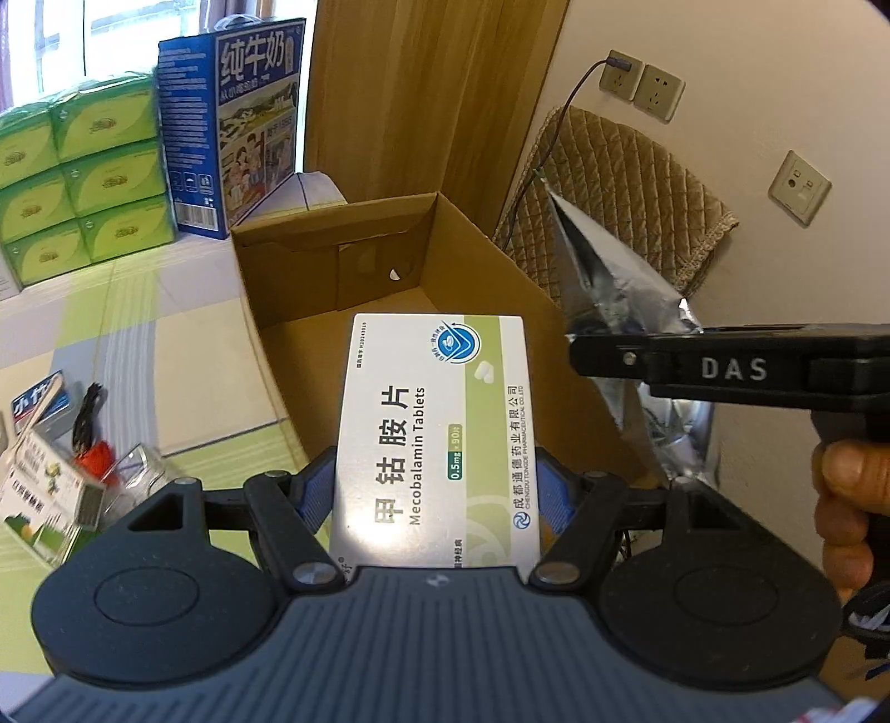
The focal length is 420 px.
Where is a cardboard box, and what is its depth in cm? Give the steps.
Position in the image: (437, 480)
Opposite edges: (338, 445), (534, 447)
Apparent size = sqrt((534 - 338)**2 + (447 - 445)**2) = 196 px
True size ~ 6.7 cm
Depth = focal length * true size / apparent size = 420 * 6.7 / 196 = 14.4 cm
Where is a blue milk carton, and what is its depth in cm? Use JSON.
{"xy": [227, 86], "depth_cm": 35.9}
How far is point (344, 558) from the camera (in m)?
0.119
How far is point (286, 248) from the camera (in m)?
0.350
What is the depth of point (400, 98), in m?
0.623
